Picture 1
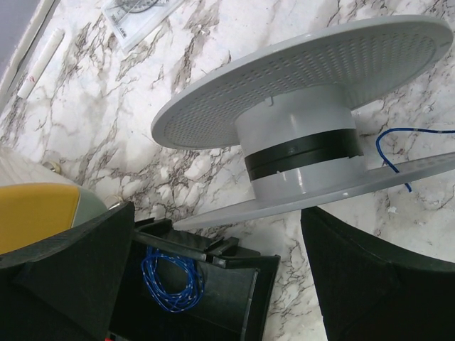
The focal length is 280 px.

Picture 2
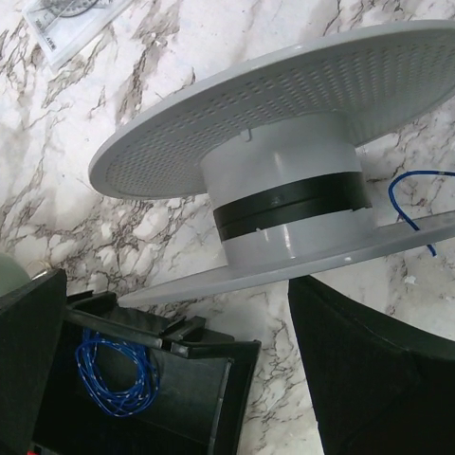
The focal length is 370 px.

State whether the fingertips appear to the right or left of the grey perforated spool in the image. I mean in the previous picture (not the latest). Left
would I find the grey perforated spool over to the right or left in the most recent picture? Right
